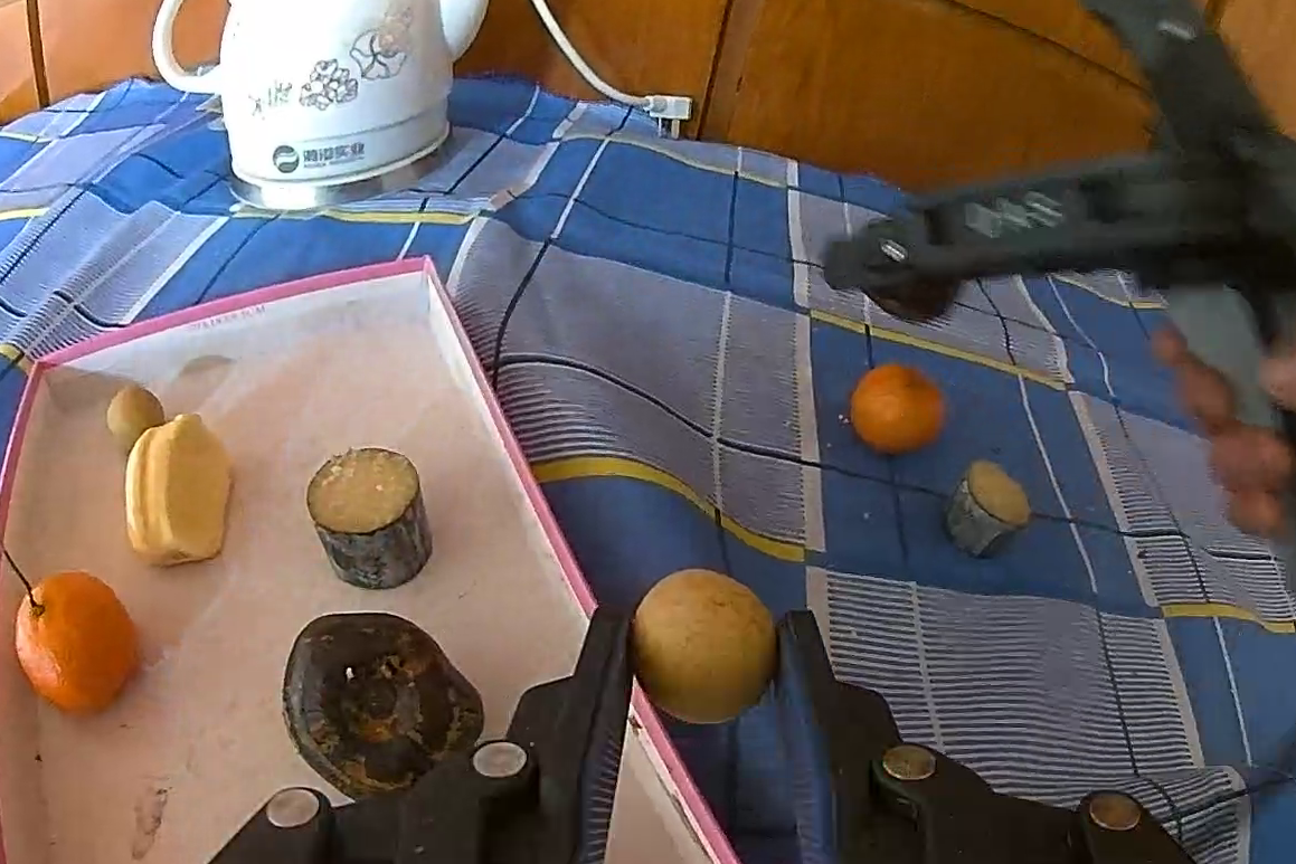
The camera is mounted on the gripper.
Placing cropped thumbnails of the white kettle and the round tan fruit at pixel x=701, y=635 side by side in their original left-to-right order, which would be at the right end, the white kettle or the round tan fruit at pixel x=701, y=635?
1) the white kettle 2) the round tan fruit
=> 2
In a depth map from this camera where larger values mean farther, would the orange at pixel x=894, y=408 have a larger value than the round tan fruit at pixel x=701, y=635?
1) no 2) yes
=> 2
If the arm was aimed at the round tan fruit at pixel x=701, y=635 but stopped at the white kettle, on which side of its target did it miss, right or left?
1) right 2) left
=> 2
Is the claim 'the white kettle is nearer the camera than the round tan fruit at pixel x=701, y=635' true?
1) no 2) yes
=> 1
